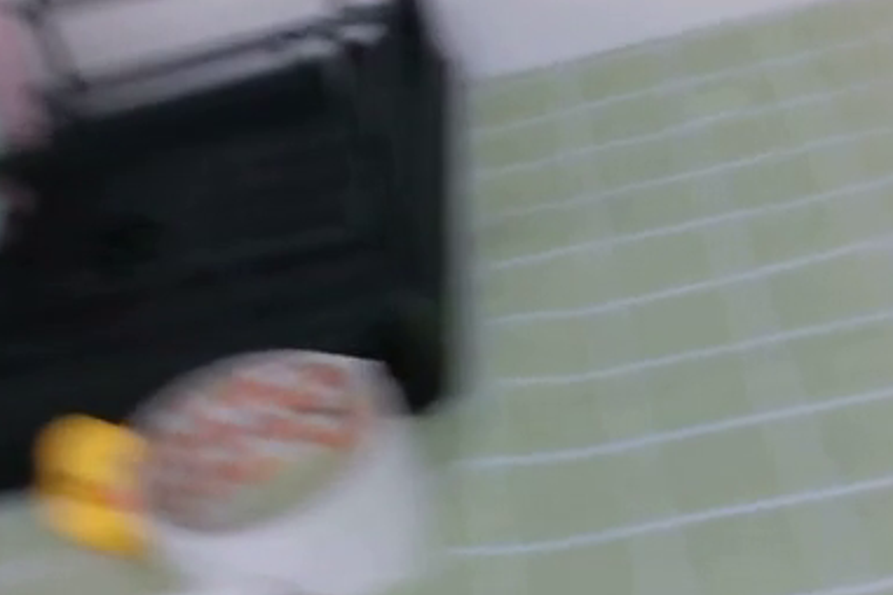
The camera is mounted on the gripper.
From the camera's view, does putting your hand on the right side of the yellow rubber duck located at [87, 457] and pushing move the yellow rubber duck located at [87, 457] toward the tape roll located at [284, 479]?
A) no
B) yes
A) no
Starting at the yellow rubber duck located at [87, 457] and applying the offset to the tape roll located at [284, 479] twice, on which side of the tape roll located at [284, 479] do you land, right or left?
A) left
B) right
B) right
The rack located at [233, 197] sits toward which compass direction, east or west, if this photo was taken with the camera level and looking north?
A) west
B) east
A) west
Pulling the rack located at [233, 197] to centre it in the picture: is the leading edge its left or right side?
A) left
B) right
B) right
